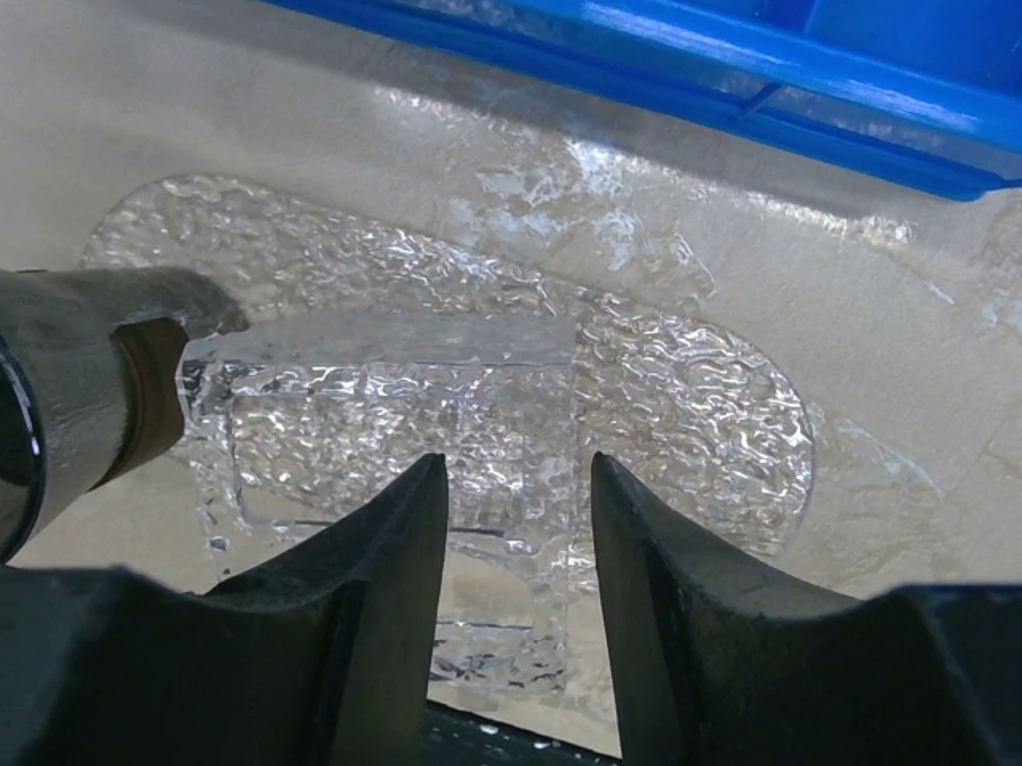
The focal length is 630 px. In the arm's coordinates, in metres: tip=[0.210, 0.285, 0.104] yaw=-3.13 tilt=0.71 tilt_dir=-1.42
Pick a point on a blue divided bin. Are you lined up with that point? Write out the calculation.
Blue divided bin: at (899, 91)
Going straight down, the gripper lands at: (520, 463)
Offset right in the picture ≈ 0.080 m
Offset up in the picture ≈ 0.083 m
Picture right, in the arm's axes = (cos(yaw), sin(yaw)) = (cos(-3.13), sin(-3.13)) = (-1.000, -0.012)
Picture up, in the arm's axes = (-sin(yaw), cos(yaw)) = (0.012, -1.000)
Move = offset right × picture right + offset up × picture up = 0.080 × (-1.000, -0.012) + 0.083 × (0.012, -1.000) = (-0.079, -0.084) m
Target = tip + move = (0.210, 0.285) + (-0.079, -0.084) = (0.131, 0.201) m
Length of the move = √((-0.079)² + (-0.084)²) = 0.115 m
Lined up (within 0.02 m)? 0.115 ≥ 0.02, so no
